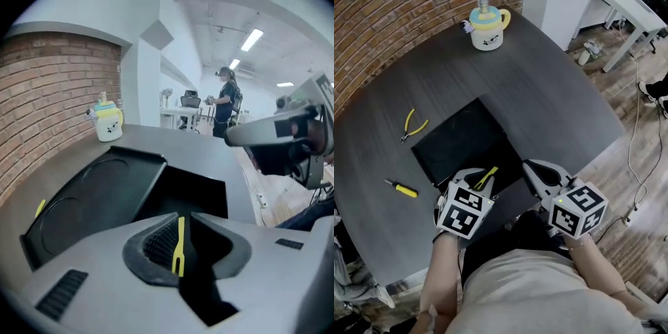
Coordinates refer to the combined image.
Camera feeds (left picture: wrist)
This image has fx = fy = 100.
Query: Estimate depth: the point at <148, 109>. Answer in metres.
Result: 0.94
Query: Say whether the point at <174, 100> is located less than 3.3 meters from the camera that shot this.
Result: yes
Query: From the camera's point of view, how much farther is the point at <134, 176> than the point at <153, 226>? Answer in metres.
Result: 0.08
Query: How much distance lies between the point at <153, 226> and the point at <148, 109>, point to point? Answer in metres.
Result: 1.08
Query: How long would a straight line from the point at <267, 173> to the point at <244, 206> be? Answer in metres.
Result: 0.11
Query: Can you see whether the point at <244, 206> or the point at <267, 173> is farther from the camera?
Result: point at <244, 206>
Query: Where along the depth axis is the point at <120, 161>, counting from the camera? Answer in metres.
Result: 0.18
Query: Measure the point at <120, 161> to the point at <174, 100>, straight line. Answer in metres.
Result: 2.42
